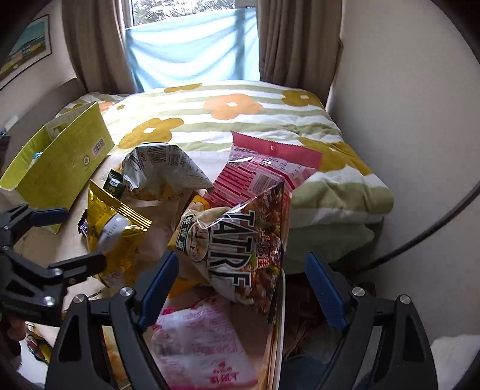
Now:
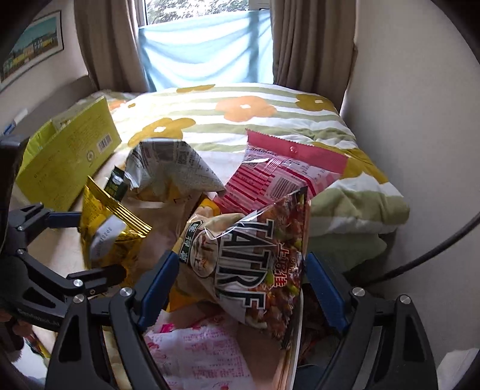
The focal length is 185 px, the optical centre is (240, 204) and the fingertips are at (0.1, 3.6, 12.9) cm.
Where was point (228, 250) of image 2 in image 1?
[217, 237]
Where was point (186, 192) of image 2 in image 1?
[179, 191]
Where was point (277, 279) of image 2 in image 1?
[260, 261]
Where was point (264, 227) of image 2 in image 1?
[247, 217]
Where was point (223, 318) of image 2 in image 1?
[216, 298]
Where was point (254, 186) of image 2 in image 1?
[238, 183]
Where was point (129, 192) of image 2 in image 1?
[127, 193]
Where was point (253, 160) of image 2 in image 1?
[237, 160]
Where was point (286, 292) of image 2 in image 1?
[269, 273]
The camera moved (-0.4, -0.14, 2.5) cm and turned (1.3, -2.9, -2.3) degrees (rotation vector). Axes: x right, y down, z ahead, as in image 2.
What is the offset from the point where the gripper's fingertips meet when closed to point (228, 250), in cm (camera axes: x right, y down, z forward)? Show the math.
Match in image 1: (217, 237)
Lens distortion: too large to triangulate
Depth by eye: about 11.6 cm
Right of the camera = (x - centre x) * depth / focal length = (228 - 240) * 11.6 / 185 = -0.8 cm
Down from the camera = (y - centre y) * depth / focal length = (250 - 204) * 11.6 / 185 = 2.9 cm
Offset = (right, down, depth) - fingertips = (-0.8, 2.9, 11.6) - (0.1, 3.6, 12.9) = (-0.9, -0.7, -1.3) cm
Is that point where the fingertips would close? maybe
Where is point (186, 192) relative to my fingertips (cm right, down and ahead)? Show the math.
Match in image 1: (179, 191)
Lens distortion: small
Corrected for the turn = (179, 191) rotated by (-1.3, 2.9, 2.3) degrees = (190, 193)
Shift in x = 190 - 186 = 4 px, too small to triangulate
Depth by eye: about 18.8 cm
Right of the camera: about -5.7 cm
Down from the camera: about -1.2 cm
Offset = (right, down, depth) - fingertips = (-5.7, -1.2, 18.8) - (0.1, 3.6, 12.9) = (-5.8, -4.8, 5.9) cm
Is that point where the fingertips would close? no
